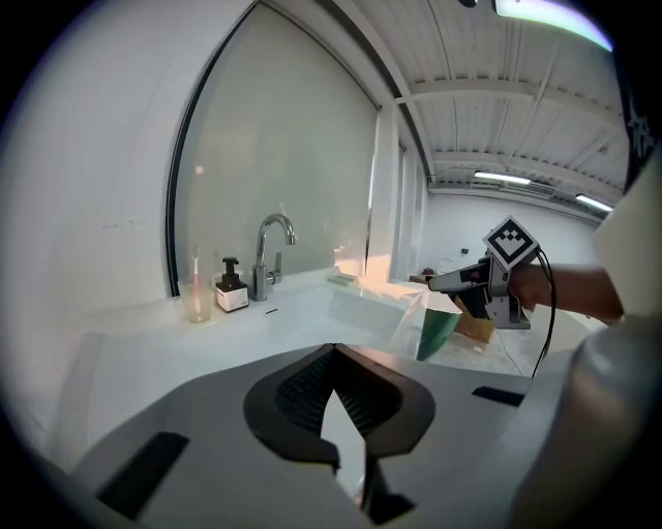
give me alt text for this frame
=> Fisheye gripper view of a white sink with a hand holding a marker-tagged device nearby.
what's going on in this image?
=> A gripper camera looks over a white sink area with a faucet, a dark pump bottle and a cup, while a person's hand at right holds another device with a black-and-white marker on it.
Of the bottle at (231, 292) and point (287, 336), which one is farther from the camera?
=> point (287, 336)
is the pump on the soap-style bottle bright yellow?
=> No, the pump is black.
